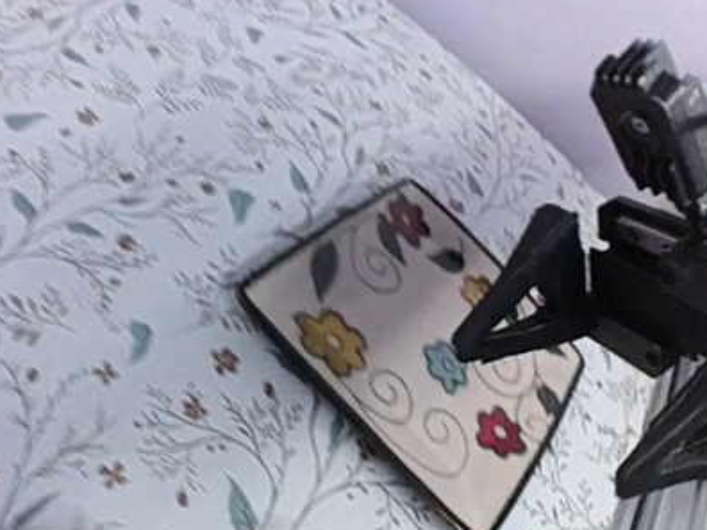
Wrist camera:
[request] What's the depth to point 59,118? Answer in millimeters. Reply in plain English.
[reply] In camera coordinates, point 59,118 has a depth of 370 mm.
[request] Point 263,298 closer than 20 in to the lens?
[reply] Yes.
